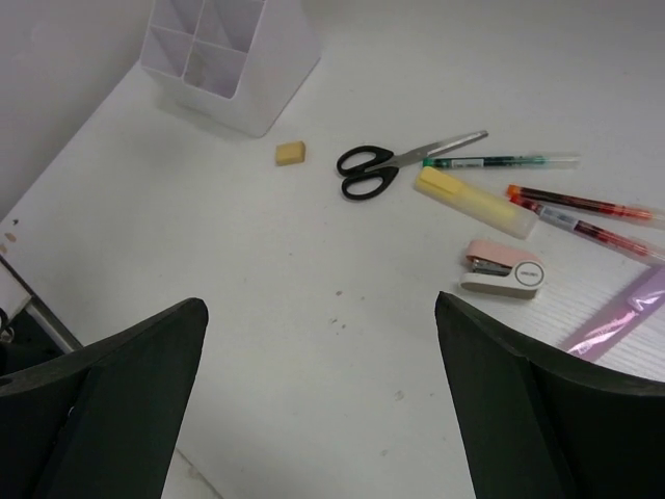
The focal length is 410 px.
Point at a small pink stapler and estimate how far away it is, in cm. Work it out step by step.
Position in the image: (504, 270)
Edge pixels: (470, 263), (543, 279)
Size in the image = sqrt((543 - 470)^2 + (279 - 263)^2) = 75 px
Actual size: about 5.7 cm
Depth = focal length * actual size / size in the image = 410 * 5.7 / 75 = 31.2 cm
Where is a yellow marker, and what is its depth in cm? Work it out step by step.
Position in the image: (476, 203)
Edge pixels: (419, 175), (531, 228)
Size in the image = sqrt((531 - 419)^2 + (228 - 175)^2) = 124 px
Actual size: about 11.3 cm
Depth = focal length * actual size / size in the image = 410 * 11.3 / 124 = 37.4 cm
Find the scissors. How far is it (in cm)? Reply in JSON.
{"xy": [384, 166], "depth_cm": 42.7}
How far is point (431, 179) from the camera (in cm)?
39.5
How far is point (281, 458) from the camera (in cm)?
35.4
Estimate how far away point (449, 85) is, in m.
0.45
